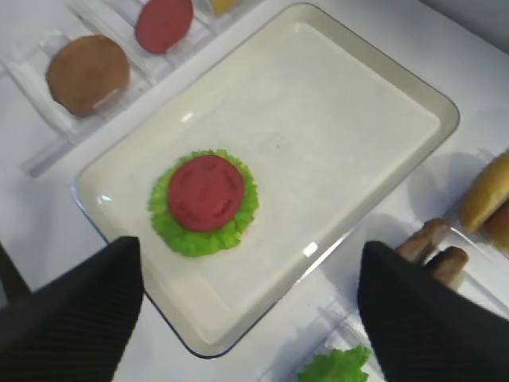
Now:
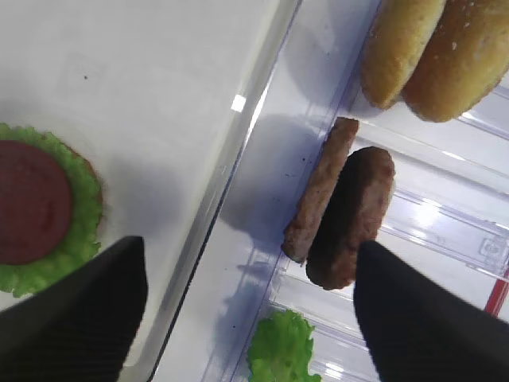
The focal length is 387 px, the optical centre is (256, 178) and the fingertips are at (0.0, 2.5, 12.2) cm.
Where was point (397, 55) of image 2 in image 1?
[490, 188]
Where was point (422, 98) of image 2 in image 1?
[500, 230]
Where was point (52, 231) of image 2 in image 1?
[218, 220]
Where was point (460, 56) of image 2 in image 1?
out of view
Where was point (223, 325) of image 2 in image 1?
[287, 349]
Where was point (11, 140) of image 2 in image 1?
[226, 159]
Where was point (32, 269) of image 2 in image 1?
[192, 238]
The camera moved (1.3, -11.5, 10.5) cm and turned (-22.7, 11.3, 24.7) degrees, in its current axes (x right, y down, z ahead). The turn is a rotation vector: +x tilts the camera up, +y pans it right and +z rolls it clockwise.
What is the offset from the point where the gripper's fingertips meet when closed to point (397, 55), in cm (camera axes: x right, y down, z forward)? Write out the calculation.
Same point in image 1: (490, 188)
Lens distortion: small
With the camera's turn undone = (490, 188) rotated by (22.7, -11.3, -24.7) degrees = (367, -50)
Shift in y = -50 - 55 = -105 px
Pixels from centre = -50 - 178 = -228 px
Depth = (focal length * move down - pixels from centre * move ahead) / shift = (387 * (-11.5) - (-228) * 10.5) / (-105) = (-4450.5 - (-2394)) / (-105) = -2056.5 / (-105) = 19.6 cm
Right of the camera = (x - centre x) * depth / focal length = (397 - 256) * 19.6 / 387 = 7.1 cm
Down from the camera = (y - centre y) * depth / focal length = (55 - 178) * 19.6 / 387 = -6.2 cm
From the fingertips = (right, down, depth) - fingertips = (7.1, -6.2, 19.6) - (0.0, 2.5, 12.2) = (7.1, -8.7, 7.4) cm
Would closing now pinch that exact spot? no
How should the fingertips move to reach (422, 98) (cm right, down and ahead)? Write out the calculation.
Same point in image 1: (500, 230)
Lens distortion: small
With the camera's turn undone = (500, 230) rotated by (22.7, -11.3, -24.7) degrees = (386, -10)
Shift in y = -10 - 98 = -108 px
Pixels from centre = -10 - 178 = -188 px
Depth = (focal length * move down - pixels from centre * move ahead) / shift = (387 * (-11.5) - (-188) * 10.5) / (-108) = (-4450.5 - (-1974)) / (-108) = -2476.5 / (-108) = 22.9 cm
Right of the camera = (x - centre x) * depth / focal length = (422 - 256) * 22.9 / 387 = 9.8 cm
Down from the camera = (y - centre y) * depth / focal length = (98 - 178) * 22.9 / 387 = -4.7 cm
From the fingertips = (right, down, depth) - fingertips = (9.8, -4.7, 22.9) - (0.0, 2.5, 12.2) = (9.8, -7.2, 10.7) cm
Would closing now pinch that exact spot? no
